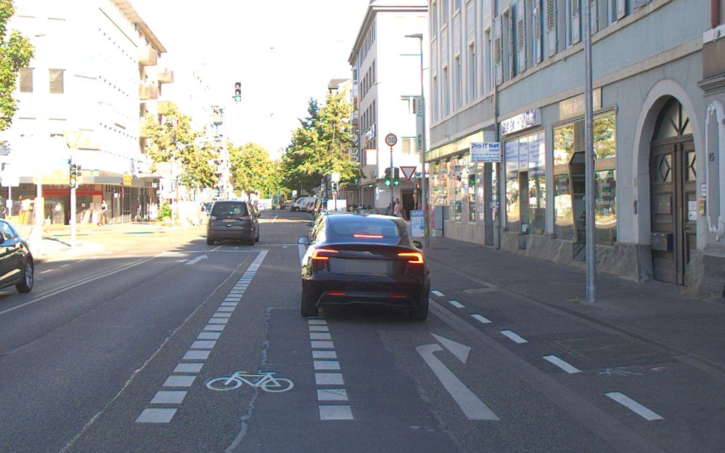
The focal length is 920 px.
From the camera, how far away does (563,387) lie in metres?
8.34

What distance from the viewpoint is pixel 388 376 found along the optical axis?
28.4 ft

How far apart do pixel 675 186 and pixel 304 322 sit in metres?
7.91

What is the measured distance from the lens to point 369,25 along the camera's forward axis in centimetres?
7695

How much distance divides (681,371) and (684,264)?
838cm

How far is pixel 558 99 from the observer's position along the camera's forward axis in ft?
75.1

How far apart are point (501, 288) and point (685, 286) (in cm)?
334

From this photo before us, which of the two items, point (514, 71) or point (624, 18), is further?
point (514, 71)

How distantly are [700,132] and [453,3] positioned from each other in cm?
2346

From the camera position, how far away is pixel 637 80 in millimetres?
17748

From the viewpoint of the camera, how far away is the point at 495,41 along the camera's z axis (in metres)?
29.1

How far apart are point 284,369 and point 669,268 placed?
406 inches

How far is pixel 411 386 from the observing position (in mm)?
8227

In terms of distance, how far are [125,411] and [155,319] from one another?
5.74 m

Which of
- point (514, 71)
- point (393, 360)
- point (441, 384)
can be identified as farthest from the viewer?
point (514, 71)

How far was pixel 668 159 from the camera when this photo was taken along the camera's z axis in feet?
55.9

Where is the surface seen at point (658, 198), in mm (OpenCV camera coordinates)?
(5638, -509, 17658)

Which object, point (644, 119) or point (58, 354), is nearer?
point (58, 354)

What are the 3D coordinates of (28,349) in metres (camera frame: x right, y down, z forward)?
(-3.68, 1.29, 10.11)

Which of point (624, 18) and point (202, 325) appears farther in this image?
point (624, 18)

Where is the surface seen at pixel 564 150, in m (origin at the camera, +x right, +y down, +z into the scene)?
(5.16, -1.85, 23.59)

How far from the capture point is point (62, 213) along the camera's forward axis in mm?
59677

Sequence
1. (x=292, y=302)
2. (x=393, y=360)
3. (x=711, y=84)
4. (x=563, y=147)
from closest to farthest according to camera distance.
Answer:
(x=393, y=360)
(x=711, y=84)
(x=292, y=302)
(x=563, y=147)
